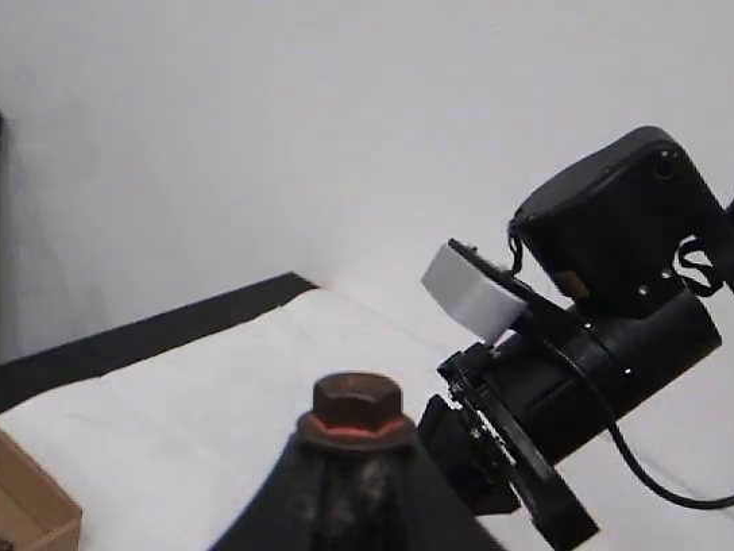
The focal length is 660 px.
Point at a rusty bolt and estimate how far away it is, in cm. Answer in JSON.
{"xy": [363, 401], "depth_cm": 10.5}
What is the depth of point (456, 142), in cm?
75.3
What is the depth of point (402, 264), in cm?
83.9
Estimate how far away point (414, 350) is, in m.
0.828
